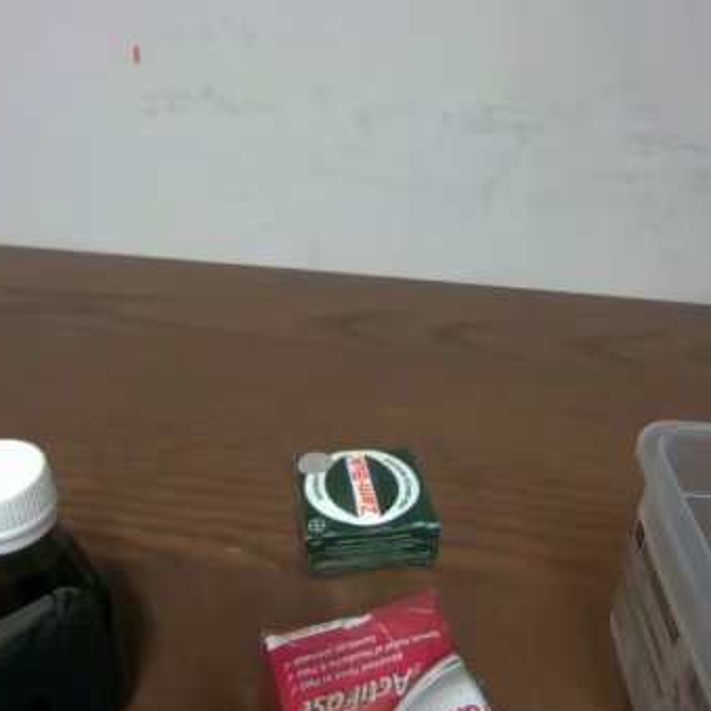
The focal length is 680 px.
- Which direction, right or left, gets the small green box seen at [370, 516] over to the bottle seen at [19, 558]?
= left
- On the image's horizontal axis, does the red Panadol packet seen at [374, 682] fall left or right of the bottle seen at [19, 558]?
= right
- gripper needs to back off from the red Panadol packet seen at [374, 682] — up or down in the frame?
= up
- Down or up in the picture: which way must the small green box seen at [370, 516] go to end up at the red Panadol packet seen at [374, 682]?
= down
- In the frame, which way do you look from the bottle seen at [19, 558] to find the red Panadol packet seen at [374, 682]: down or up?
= down
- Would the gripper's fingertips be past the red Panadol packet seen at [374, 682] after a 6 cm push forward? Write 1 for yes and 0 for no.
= 0
